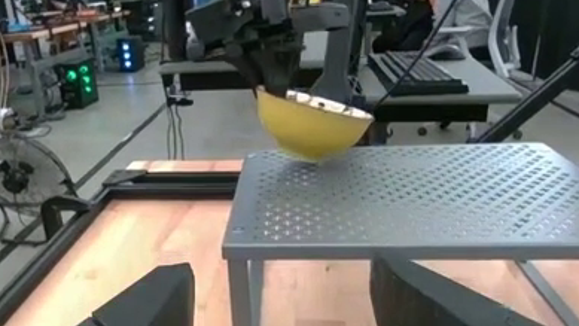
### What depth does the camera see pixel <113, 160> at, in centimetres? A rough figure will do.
331 cm.

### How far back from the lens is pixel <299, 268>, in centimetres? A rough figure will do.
57 cm.

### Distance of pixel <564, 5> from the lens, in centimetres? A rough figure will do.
387 cm.

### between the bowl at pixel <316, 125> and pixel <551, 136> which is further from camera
Pixel <551, 136>.

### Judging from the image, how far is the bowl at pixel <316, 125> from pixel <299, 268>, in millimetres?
197 mm.

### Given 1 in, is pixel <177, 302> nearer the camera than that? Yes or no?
No.

